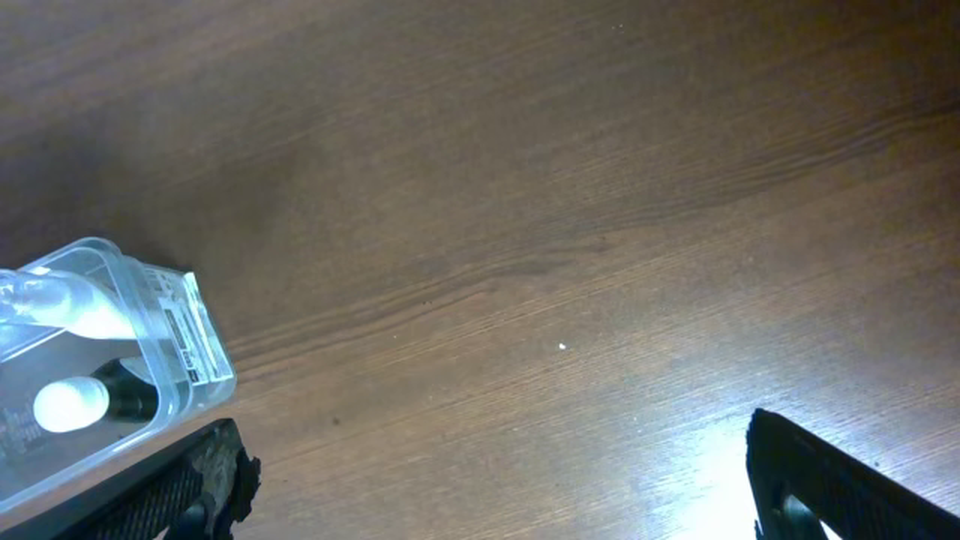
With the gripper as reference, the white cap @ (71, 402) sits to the left.
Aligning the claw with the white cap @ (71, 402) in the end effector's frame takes 9.3 in left and 4.6 in down.
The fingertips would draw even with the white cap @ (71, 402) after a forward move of 5.9 in.
